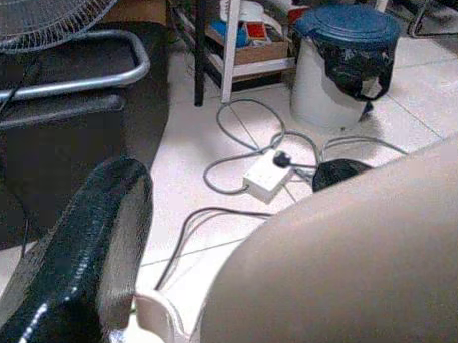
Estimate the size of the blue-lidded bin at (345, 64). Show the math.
Actual size: about 33.0 cm
Edges: (343, 127), (348, 5)
Size in pixels = sqrt((348 - 343)^2 + (127 - 5)^2) = 122 px
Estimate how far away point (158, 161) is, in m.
1.033
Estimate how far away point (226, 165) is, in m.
1.029
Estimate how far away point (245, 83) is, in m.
1.314
